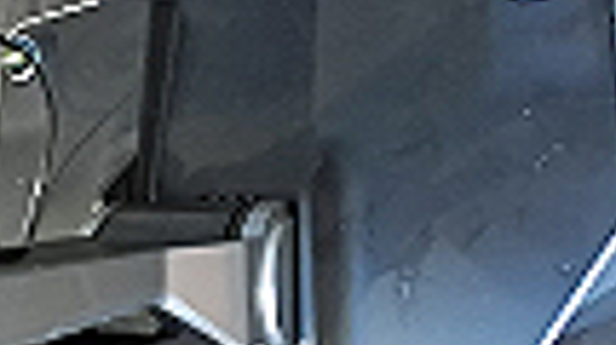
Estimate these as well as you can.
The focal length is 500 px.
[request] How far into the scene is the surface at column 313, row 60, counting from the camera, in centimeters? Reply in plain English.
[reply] 50.0 centimeters, roughly.
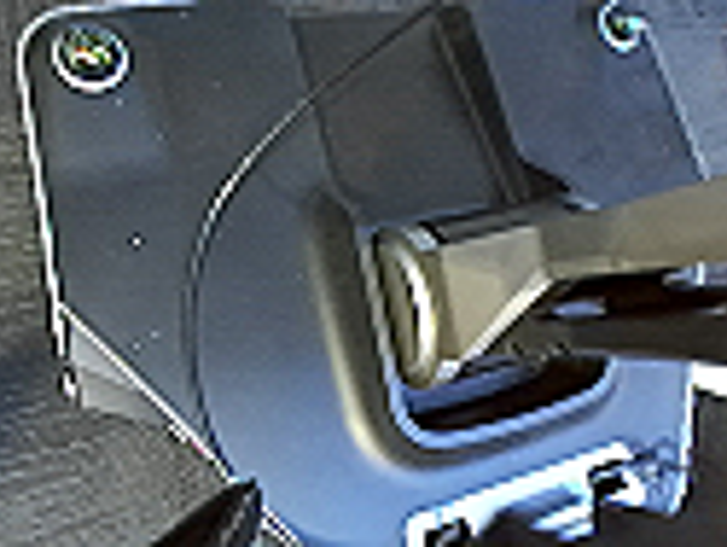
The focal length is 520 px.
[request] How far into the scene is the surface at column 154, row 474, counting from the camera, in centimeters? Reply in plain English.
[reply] 63.3 centimeters, roughly.
